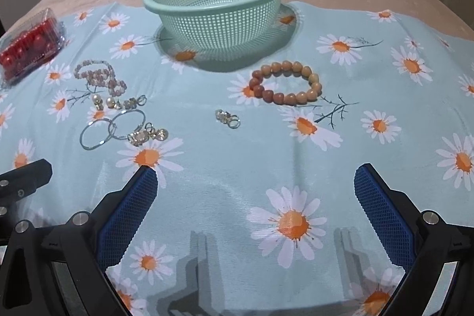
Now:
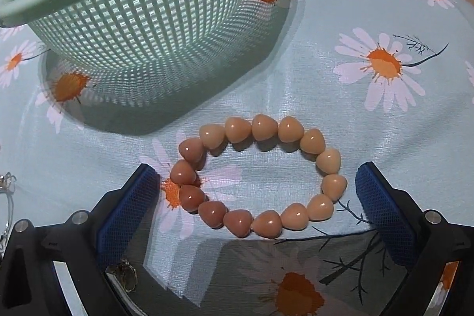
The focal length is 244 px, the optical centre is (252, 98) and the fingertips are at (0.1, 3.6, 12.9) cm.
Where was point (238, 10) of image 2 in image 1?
[271, 27]
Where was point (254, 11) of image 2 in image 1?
[279, 27]
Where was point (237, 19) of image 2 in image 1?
[271, 31]
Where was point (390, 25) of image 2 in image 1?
[348, 32]
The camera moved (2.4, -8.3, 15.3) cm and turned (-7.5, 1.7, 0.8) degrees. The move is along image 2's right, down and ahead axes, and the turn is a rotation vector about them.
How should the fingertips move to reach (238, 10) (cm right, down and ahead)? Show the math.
Match in image 1: (271, 27)
Lens distortion: small
Without the rotation = (271, 27) rotated by (7.5, -1.7, -0.8) degrees = (263, -9)
Disparity in x = 263 - 238 = 25 px
Pixels from centre = 263 - 252 = 11 px
Depth = (focal length * move right - pixels from centre * move ahead) / disparity = (244 * 2.4 - 11 * 15.3) / 25 = (585.6 - 168.3) / 25 = 417.3 / 25 = 16.7 cm
Right of the camera: about -1.0 cm
Down from the camera: about -6.4 cm
Offset = (right, down, depth) - fingertips = (-1.0, -6.4, 16.7) - (0.1, 3.6, 12.9) = (-1.1, -10.0, 3.8) cm
Between the fingers? no
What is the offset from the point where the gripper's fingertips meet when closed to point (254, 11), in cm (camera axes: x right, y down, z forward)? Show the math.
Match in image 1: (279, 27)
Lens distortion: too large to triangulate
Depth: about 15.7 cm
Right of the camera: about 0.1 cm
Down from the camera: about -5.9 cm
Offset = (right, down, depth) - fingertips = (0.1, -5.9, 15.7) - (0.1, 3.6, 12.9) = (0.0, -9.5, 2.8) cm
Between the fingers? no
